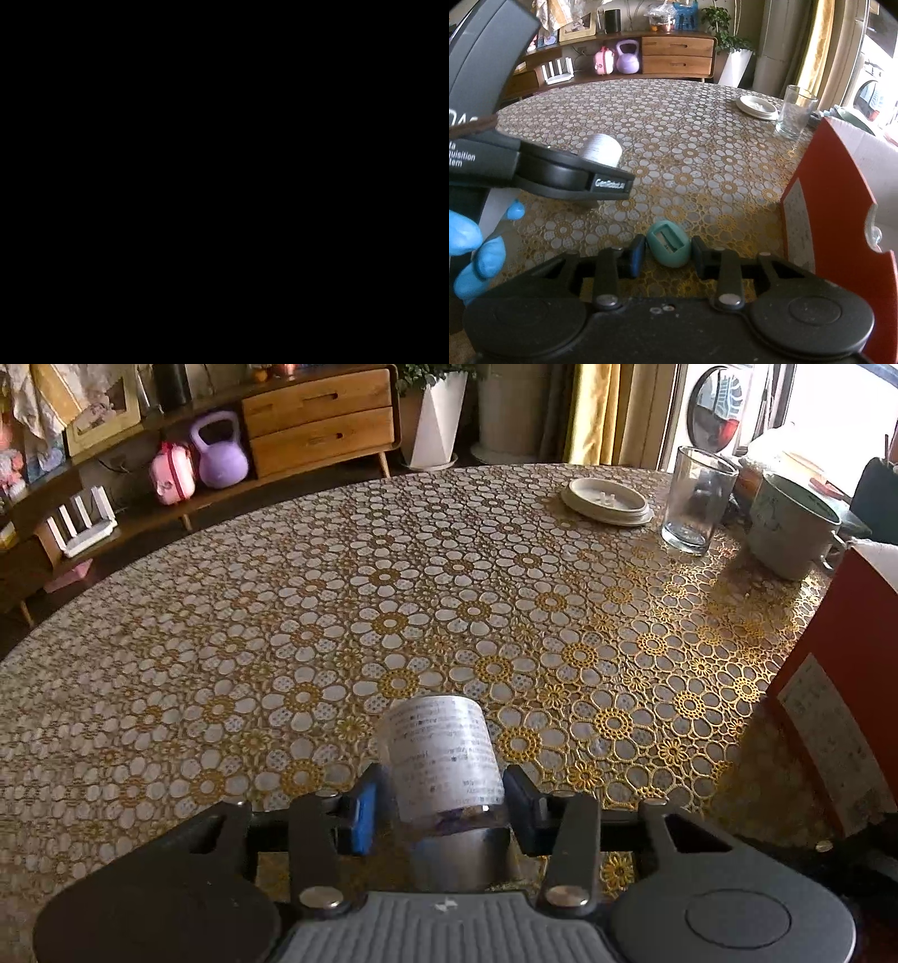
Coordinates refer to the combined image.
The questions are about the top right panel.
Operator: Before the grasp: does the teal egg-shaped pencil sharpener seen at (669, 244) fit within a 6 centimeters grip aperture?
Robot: yes
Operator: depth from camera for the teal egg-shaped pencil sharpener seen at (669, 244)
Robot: 5.9 inches
